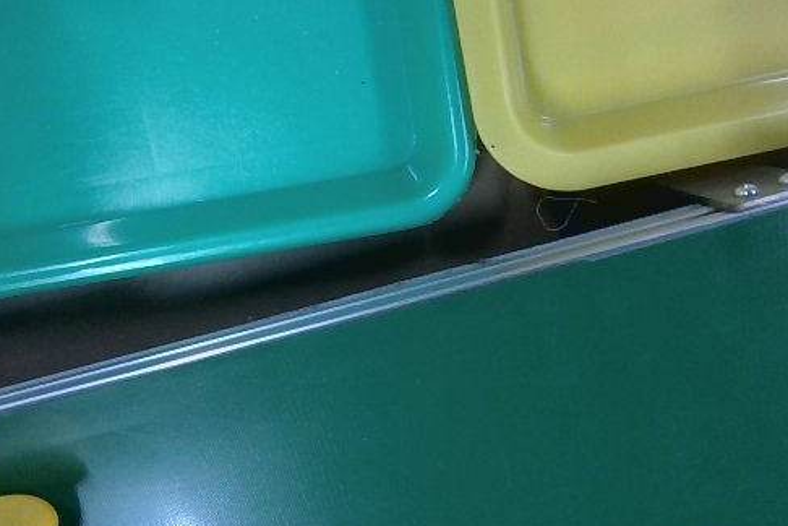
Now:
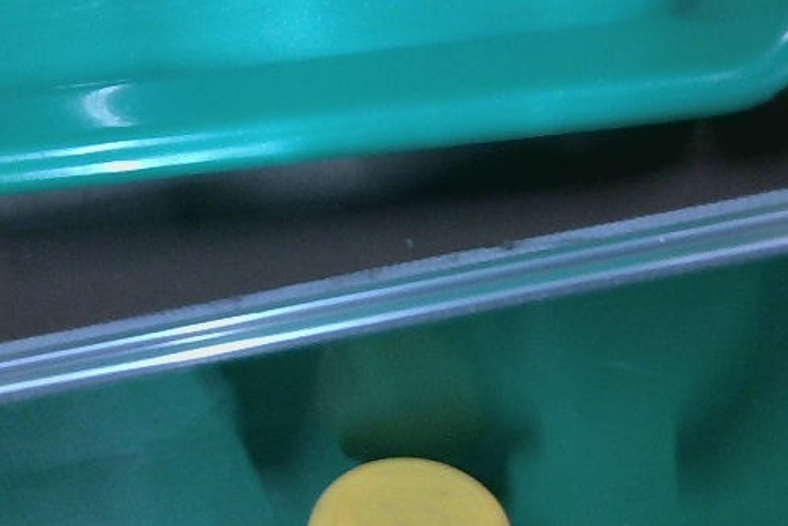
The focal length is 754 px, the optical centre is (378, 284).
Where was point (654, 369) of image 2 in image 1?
[354, 377]
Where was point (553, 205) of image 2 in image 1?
[340, 287]
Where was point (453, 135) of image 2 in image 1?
[252, 249]
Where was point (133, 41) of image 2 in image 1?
[64, 203]
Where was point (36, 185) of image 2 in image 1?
[3, 294]
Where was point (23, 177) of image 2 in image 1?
out of view
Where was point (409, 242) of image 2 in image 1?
[250, 317]
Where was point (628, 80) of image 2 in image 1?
[353, 211]
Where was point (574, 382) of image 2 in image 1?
[310, 388]
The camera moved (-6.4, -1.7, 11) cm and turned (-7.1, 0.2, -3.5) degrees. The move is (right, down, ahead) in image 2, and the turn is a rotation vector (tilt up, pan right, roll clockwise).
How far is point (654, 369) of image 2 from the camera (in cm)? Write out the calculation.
Same point in image 1: (354, 377)
Lens distortion: small
Without the rotation = (354, 377) rotated by (7.1, -0.2, 3.5) degrees = (349, 281)
Disparity in x = 349 − 654 = -305 px
Pixels from centre = 349 − 378 = -29 px
Depth = (focal length × move right − pixels from centre × move ahead) ÷ disparity = (754 × (-6.4) − (-29) × 11) ÷ (-305) = (-4825.6 − (-319)) ÷ (-305) = -4506.6 ÷ (-305) = 14.8 cm
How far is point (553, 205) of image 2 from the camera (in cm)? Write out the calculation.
Same point in image 1: (340, 287)
Lens distortion: small
Without the rotation = (340, 287) rotated by (7.1, -0.2, 3.5) degrees = (340, 191)
Disparity in x = 340 − 553 = -213 px
Pixels from centre = 340 − 378 = -38 px
Depth = (focal length × move right − pixels from centre × move ahead) ÷ disparity = (754 × (-6.4) − (-38) × 11) ÷ (-213) = (-4825.6 − (-418)) ÷ (-213) = -4407.6 ÷ (-213) = 20.7 cm
